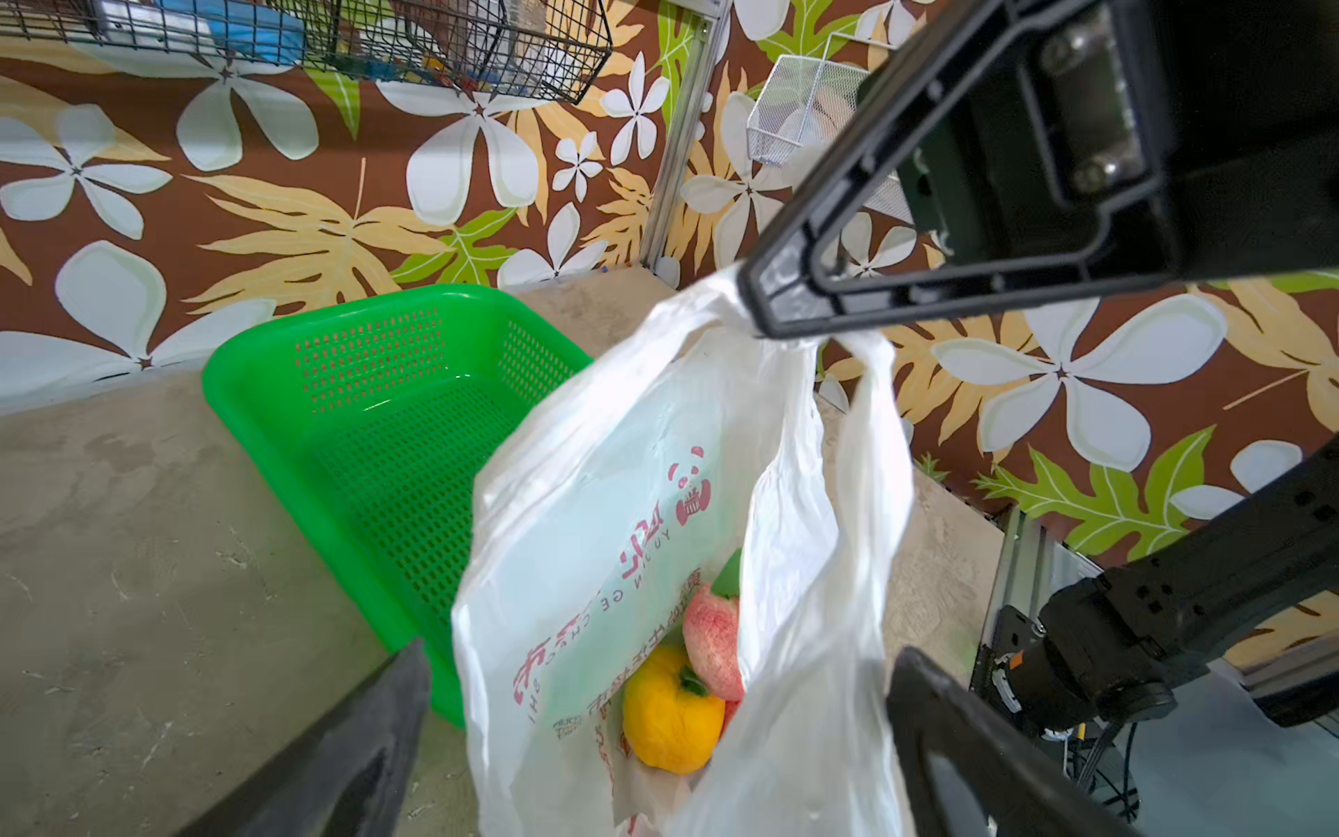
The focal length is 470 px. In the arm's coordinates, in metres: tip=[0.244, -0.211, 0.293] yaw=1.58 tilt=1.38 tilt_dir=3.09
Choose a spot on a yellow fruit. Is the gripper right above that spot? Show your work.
Yellow fruit: at (669, 713)
Where the gripper would land: below the picture
Gap right in the picture ≈ 0.065 m
Gap up in the picture ≈ 0.079 m
Picture right, in the arm's axes = (cos(yaw), sin(yaw)) = (cos(1.58), sin(1.58)) = (-0.009, 1.000)
Picture up, in the arm's axes = (-sin(yaw), cos(yaw)) = (-1.000, -0.009)
Move = gap right × picture right + gap up × picture up = 0.065 × (-0.009, 1.000) + 0.079 × (-1.000, -0.009) = (-0.080, 0.064) m
Goal = tip + move = (0.244, -0.211) + (-0.080, 0.064) = (0.164, -0.147) m
Distance to move = √((-0.080)² + 0.064²) = 0.102 m
Lined up (within 0.02 m)? 0.102 ≥ 0.02, so no
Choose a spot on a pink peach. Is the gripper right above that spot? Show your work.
Pink peach: at (713, 637)
Where the gripper would land: below the picture
Gap right in the picture ≈ 0.079 m
Gap up in the picture ≈ 0.103 m
Picture right, in the arm's axes = (cos(yaw), sin(yaw)) = (cos(1.58), sin(1.58)) = (-0.009, 1.000)
Picture up, in the arm's axes = (-sin(yaw), cos(yaw)) = (-1.000, -0.009)
Move = gap right × picture right + gap up × picture up = 0.079 × (-0.009, 1.000) + 0.103 × (-1.000, -0.009) = (-0.104, 0.078) m
Goal = tip + move = (0.244, -0.211) + (-0.104, 0.078) = (0.140, -0.133) m
Distance to move = √((-0.104)² + 0.078²) = 0.130 m
Lined up (within 0.02 m)? 0.130 ≥ 0.02, so no
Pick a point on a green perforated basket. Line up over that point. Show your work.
Green perforated basket: at (240, 378)
Where the gripper would land: below the picture
Gap right in the picture ≈ -0.280 m
Gap up in the picture ≈ 0.249 m
Picture right, in the arm's axes = (cos(yaw), sin(yaw)) = (cos(1.58), sin(1.58)) = (-0.009, 1.000)
Picture up, in the arm's axes = (-sin(yaw), cos(yaw)) = (-1.000, -0.009)
Move = gap right × picture right + gap up × picture up = -0.280 × (-0.009, 1.000) + 0.249 × (-1.000, -0.009) = (-0.246, -0.282) m
Goal = tip + move = (0.244, -0.211) + (-0.246, -0.282) = (-0.002, -0.493) m
Distance to move = √((-0.246)² + (-0.282)²) = 0.374 m
Lined up to begin with (within 0.02 m)? 0.374 ≥ 0.02, so no
